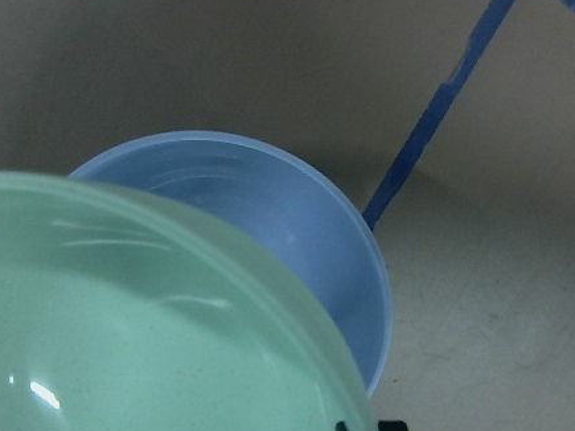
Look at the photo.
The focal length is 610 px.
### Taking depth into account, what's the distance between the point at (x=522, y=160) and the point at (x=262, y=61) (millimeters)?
137 millimeters

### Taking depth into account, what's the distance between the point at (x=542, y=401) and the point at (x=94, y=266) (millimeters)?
267 millimeters

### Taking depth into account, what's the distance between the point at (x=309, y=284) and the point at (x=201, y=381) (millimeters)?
127 millimeters

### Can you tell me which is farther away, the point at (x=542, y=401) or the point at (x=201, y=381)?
the point at (x=542, y=401)

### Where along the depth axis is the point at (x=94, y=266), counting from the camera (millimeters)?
166 millimeters

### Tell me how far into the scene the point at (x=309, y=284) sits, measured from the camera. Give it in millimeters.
292 millimeters

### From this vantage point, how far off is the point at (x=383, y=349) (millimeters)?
242 millimeters

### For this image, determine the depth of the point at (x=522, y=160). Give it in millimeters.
301 millimeters

